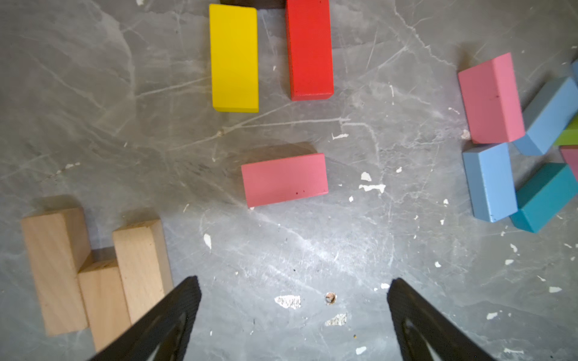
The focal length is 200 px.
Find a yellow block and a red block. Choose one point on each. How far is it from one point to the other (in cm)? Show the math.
Yellow block: pixel (234, 57), depth ≈ 13.2 cm
Red block: pixel (310, 49), depth ≈ 13.9 cm
Offset in the image plane ≈ 5.1 cm
Depth offset = 13.9 - 13.2 = 0.7 cm
Straight-line distance = √(offset in the image plane² + depth offset²) = √(5.1² + 0.7²) = 5.1 cm
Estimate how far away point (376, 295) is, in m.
0.180
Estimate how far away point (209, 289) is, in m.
0.158
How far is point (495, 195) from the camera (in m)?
0.172
